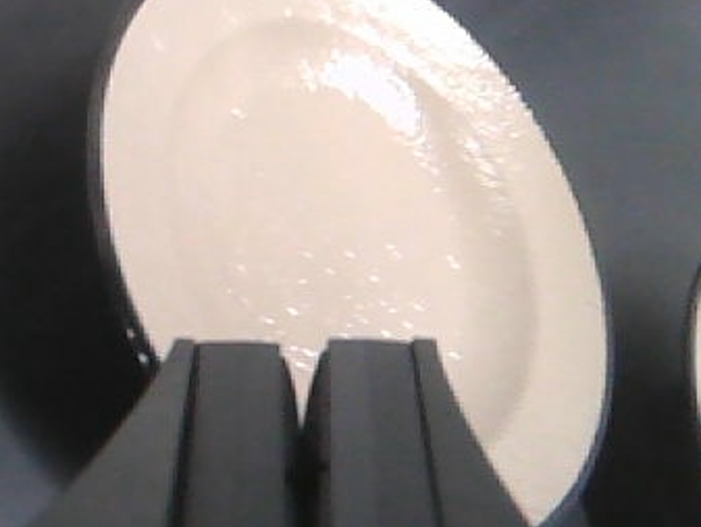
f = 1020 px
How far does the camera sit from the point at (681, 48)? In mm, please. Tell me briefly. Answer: In this image, the depth of the point at (681, 48) is roughly 644 mm.
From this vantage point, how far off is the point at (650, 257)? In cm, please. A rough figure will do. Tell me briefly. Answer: From the lens, the point at (650, 257) is about 55 cm away.
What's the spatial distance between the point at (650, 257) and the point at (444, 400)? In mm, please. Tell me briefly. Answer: The point at (650, 257) and the point at (444, 400) are 469 mm apart.
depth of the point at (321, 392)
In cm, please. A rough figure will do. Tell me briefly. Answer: The range from the camera to the point at (321, 392) is 11 cm.
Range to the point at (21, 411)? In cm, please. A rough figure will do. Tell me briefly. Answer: Relative to the camera, the point at (21, 411) sits at a depth of 30 cm.
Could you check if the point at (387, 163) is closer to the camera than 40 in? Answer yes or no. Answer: yes
